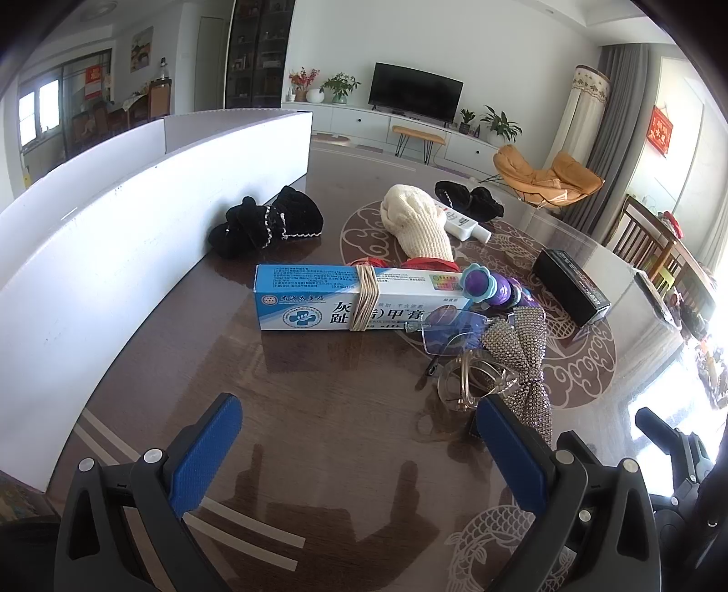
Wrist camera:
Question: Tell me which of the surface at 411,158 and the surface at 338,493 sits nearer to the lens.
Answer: The nearer one is the surface at 338,493.

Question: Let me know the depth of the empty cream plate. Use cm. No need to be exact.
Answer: I don't see the empty cream plate anywhere in the frame.

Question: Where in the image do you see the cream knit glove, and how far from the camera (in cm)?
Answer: 418,223, 25 cm

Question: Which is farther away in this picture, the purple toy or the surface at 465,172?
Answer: The surface at 465,172.

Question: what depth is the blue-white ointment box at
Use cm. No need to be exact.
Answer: Looks like 16 cm.

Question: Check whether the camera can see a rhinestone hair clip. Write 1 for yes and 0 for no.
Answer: 1

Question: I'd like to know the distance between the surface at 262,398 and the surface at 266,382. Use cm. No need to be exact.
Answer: I get 1 cm.

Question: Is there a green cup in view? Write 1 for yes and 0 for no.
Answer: 0

